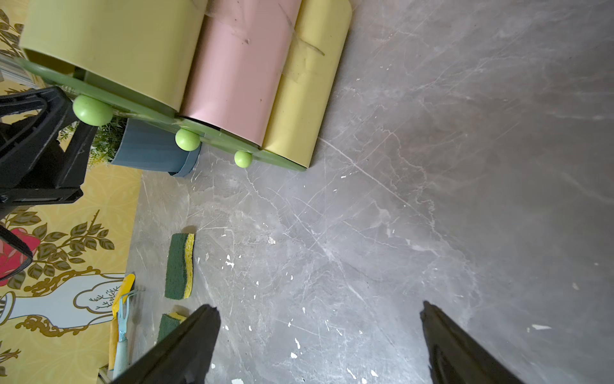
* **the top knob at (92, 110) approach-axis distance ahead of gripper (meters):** 0.095
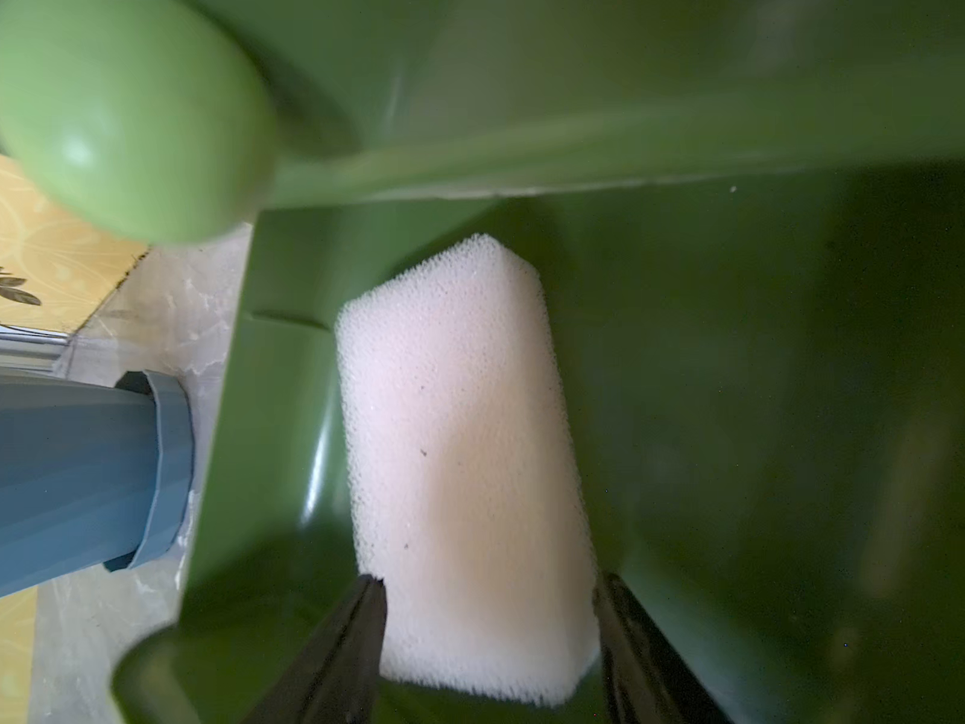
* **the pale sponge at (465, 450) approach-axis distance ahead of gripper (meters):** 0.035
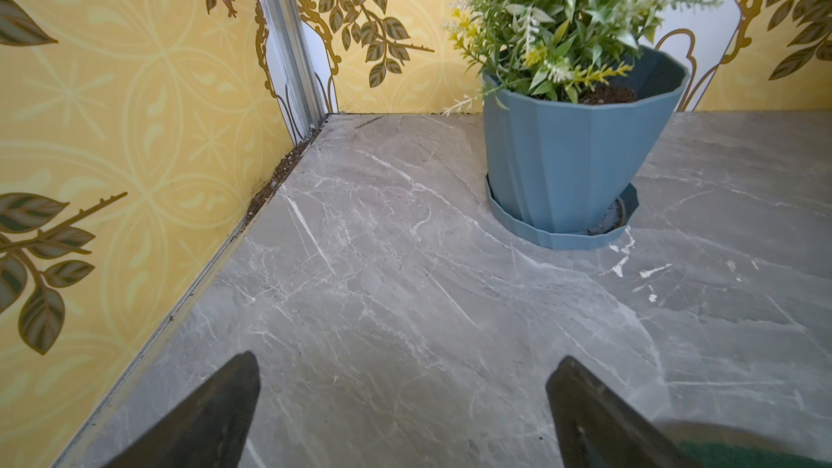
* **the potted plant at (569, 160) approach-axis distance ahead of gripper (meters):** 0.136
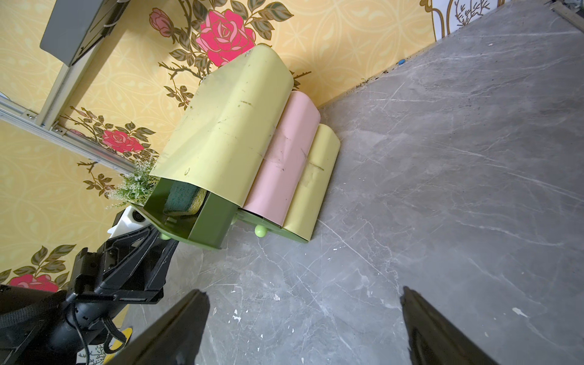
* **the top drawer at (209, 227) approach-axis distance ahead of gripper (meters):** 0.114
